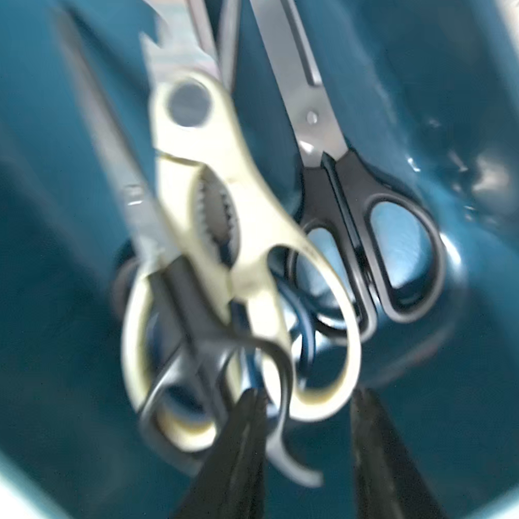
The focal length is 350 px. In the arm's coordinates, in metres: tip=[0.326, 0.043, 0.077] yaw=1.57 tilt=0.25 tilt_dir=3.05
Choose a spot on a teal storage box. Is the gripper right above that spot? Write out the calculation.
Teal storage box: pixel (517, 337)
Spot straight below the gripper: (301, 311)
Offset right in the picture ≈ 0.077 m
Offset up in the picture ≈ 0.002 m
Picture right, in the arm's axes = (cos(yaw), sin(yaw)) = (cos(1.57), sin(1.57)) = (0.001, 1.000)
Picture up, in the arm's axes = (-sin(yaw), cos(yaw)) = (-1.000, 0.001)
Move = offset right × picture right + offset up × picture up = 0.077 × (0.001, 1.000) + 0.002 × (-1.000, 0.001) = (-0.002, 0.077) m
Goal = tip + move = (0.326, 0.043) + (-0.002, 0.077) = (0.324, 0.120) m
Length of the move = √((-0.002)² + 0.077²) = 0.077 m
Lined up (within 0.02 m)? 0.077 ≥ 0.02, so no
